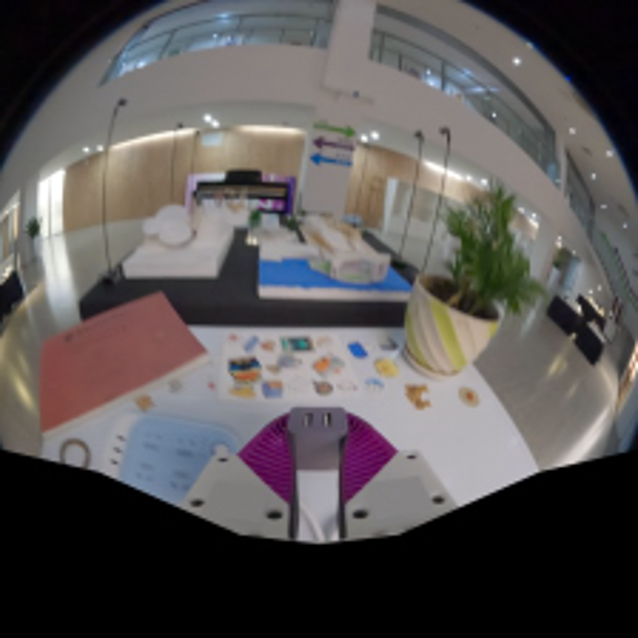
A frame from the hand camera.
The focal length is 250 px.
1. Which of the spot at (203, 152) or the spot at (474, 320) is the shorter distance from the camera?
the spot at (474, 320)
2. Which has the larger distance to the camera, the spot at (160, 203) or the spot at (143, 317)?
the spot at (160, 203)
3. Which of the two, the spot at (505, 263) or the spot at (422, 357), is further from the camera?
the spot at (422, 357)
